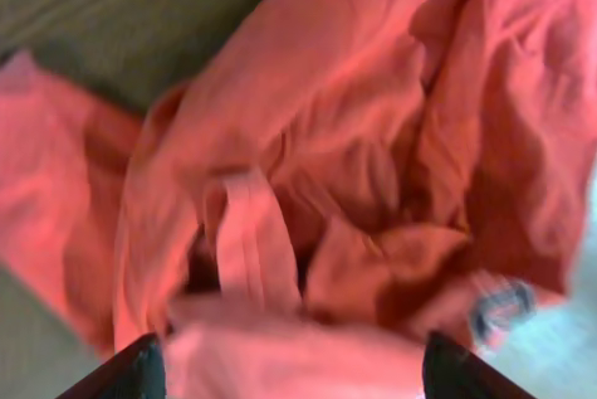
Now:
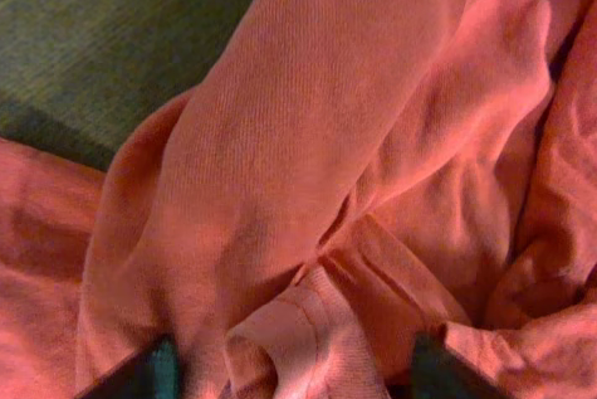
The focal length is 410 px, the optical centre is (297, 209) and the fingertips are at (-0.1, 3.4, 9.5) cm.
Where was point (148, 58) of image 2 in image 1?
[175, 57]
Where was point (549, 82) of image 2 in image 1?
[422, 95]
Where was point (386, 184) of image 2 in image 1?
[310, 140]
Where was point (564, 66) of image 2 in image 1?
[434, 86]
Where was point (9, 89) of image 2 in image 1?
[94, 67]
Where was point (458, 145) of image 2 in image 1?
[359, 128]
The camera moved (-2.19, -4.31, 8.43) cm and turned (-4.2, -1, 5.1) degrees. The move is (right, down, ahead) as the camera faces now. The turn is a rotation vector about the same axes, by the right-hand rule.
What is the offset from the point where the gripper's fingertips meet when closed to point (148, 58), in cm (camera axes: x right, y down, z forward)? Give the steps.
Match in image 1: (175, 57)
Lens distortion: small
Without the rotation = (175, 57) rotated by (4.2, 1, -5.1) degrees = (165, 34)
Parallax in y = 34 − 58 = -24 px
Pixels from centre = 34 − 209 = -175 px
Depth = (focal length × move down − pixels from centre × move ahead) / parallax = (410 × (-4.31) − (-175) × 8.43) / (-24) = (-1767.1 − (-1475.25)) / (-24) = -291.85 / (-24) = 12.2 cm
Right of the camera = (x − centre x) × depth / focal length = (148 − 297) × 12.2 / 410 = -4.4 cm
Down from the camera = (y − centre y) × depth / focal length = (58 − 209) × 12.2 / 410 = -4.5 cm
From the fingertips = (right, down, depth) − fingertips = (-4.4, -4.5, 12.2) − (-0.1, 3.4, 9.5) = (-4.3, -7.9, 2.7) cm
Would closing now pinch that exact spot? no
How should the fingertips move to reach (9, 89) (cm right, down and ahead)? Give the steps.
Match in image 1: (94, 67)
Lens distortion: small
Without the rotation = (94, 67) rotated by (4.2, 1, -5.1) degrees = (84, 53)
Parallax in x = 84 − 9 = 75 px
Pixels from centre = 84 − 297 = -213 px
Depth = (focal length × move right − pixels from centre × move ahead) / parallax = (410 × (-2.19) − (-213) × 8.43) / 75 = (-897.9 − (-1795.59)) / 75 = 897.69 / 75 = 12.0 cm
Right of the camera ≈ -8.6 cm
Down from the camera ≈ -3.5 cm
From the fingertips = (right, down, depth) − fingertips = (-8.6, -3.5, 12.0) − (-0.1, 3.4, 9.5) = (-8.5, -6.9, 2.5) cm
Would closing now pinch that exact spot? no
